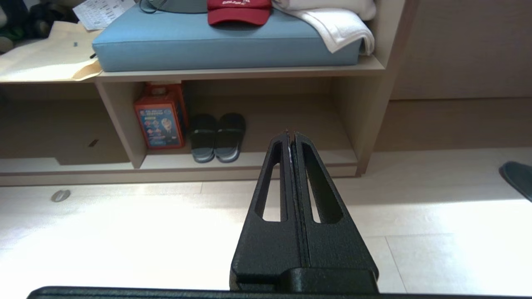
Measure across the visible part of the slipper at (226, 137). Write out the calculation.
Actual span: about 10.0 cm
Edge pixels: (216, 135), (242, 140)
Span in the image = sqrt((242 - 216)^2 + (140 - 135)^2) = 26 px
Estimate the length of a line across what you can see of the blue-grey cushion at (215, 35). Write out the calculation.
Actual span: about 57.9 cm
Edge pixels: (95, 38), (317, 33)
Span in the image = sqrt((317 - 95)^2 + (38 - 33)^2) = 222 px
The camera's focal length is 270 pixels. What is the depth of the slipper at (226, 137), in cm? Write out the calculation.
Distance = focal length * actual span / span in the image = 270 * 10.0 / 26 = 103.8 cm
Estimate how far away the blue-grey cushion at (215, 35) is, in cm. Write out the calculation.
Distance = focal length * actual span / span in the image = 270 * 57.9 / 222 = 70.4 cm
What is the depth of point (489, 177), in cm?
100.2
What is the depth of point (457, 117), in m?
1.28
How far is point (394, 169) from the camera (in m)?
1.04
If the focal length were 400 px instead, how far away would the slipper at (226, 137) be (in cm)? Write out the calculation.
Distance = focal length * actual span / span in the image = 400 * 10.0 / 26 = 153.8 cm
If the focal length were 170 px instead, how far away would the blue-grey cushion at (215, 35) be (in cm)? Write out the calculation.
Distance = focal length * actual span / span in the image = 170 * 57.9 / 222 = 44.3 cm
